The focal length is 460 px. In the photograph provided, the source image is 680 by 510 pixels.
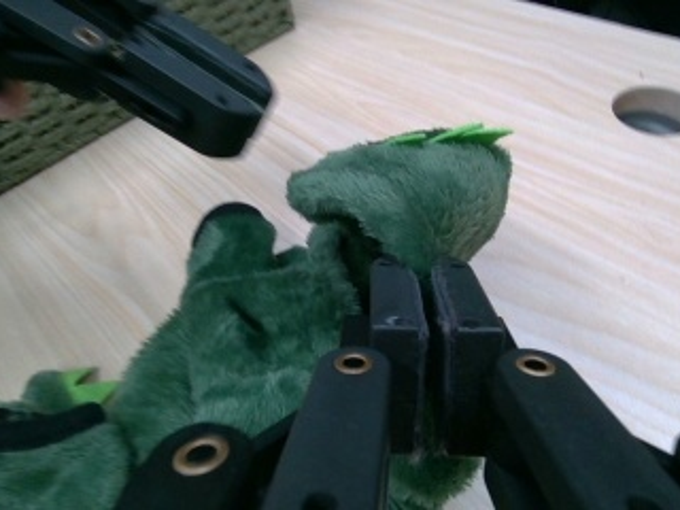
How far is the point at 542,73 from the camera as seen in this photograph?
0.31 meters

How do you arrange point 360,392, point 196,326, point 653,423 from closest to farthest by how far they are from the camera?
point 360,392 → point 196,326 → point 653,423

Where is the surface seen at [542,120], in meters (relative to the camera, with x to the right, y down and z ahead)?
(0.126, -0.084, 0.278)

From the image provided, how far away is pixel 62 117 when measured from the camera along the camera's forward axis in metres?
0.32

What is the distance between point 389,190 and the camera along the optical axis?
10.5 centimetres

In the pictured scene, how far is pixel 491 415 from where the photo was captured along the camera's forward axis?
0.228 ft

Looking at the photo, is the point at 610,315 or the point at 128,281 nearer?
the point at 610,315

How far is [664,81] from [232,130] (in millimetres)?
287

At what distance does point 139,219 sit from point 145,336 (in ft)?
0.28

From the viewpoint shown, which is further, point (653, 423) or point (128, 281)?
point (128, 281)

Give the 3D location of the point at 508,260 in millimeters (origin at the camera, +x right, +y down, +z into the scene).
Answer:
(82, 3, 219)

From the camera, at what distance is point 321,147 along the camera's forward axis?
0.30 meters

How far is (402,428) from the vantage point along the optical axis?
75 millimetres

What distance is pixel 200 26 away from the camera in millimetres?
353

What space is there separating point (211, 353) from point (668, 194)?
9.22 inches

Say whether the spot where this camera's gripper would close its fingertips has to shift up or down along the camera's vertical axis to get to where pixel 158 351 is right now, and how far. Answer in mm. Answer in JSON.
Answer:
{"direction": "down", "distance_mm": 28}

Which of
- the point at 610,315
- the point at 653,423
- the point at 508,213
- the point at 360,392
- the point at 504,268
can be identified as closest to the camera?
the point at 360,392

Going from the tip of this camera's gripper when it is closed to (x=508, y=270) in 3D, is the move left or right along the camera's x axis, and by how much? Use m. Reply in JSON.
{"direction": "right", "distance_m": 0.064}

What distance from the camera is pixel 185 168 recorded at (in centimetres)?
30.7

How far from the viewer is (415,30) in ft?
1.22

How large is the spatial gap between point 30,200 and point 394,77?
0.852 ft

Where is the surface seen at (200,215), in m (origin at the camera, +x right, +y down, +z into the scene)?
(-0.081, -0.023, 0.276)

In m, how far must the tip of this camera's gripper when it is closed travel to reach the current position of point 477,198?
0.04

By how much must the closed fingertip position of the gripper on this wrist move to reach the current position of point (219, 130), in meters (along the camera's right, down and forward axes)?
(-0.052, -0.044, 0.029)

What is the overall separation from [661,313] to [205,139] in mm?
195

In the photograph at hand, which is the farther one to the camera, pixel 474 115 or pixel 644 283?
pixel 474 115

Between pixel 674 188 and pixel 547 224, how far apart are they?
7.1 cm
